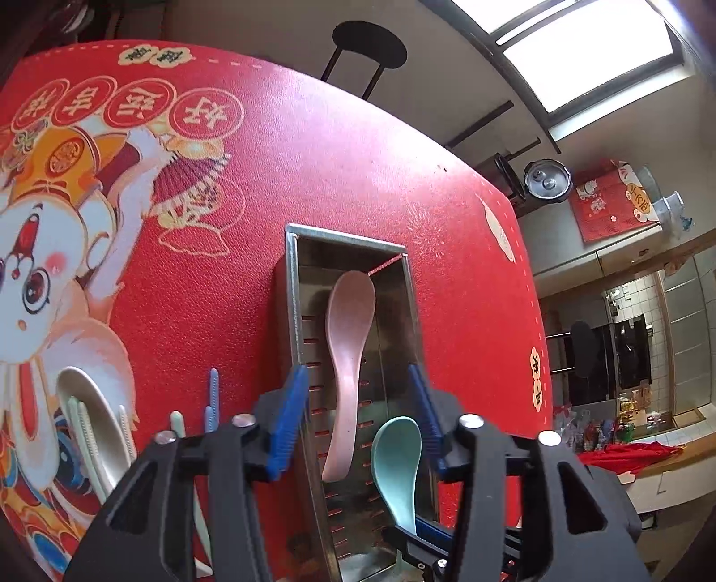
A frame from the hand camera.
[INFO] farther item, pixel <363, 296> vs pixel <433, 113>: Pixel <433, 113>
[INFO] depth at pixel <329, 126>: 26.3 centimetres
[INFO] pixel <423, 106> minus pixel <131, 345> depth: 86.8 centimetres
[INFO] estimated depth of pixel <212, 246>: 16.3 centimetres
[INFO] depth to pixel <294, 81>: 25.4 centimetres
[INFO] Euclidean distance pixel <212, 246> to pixel <294, 81>: 24.8 centimetres
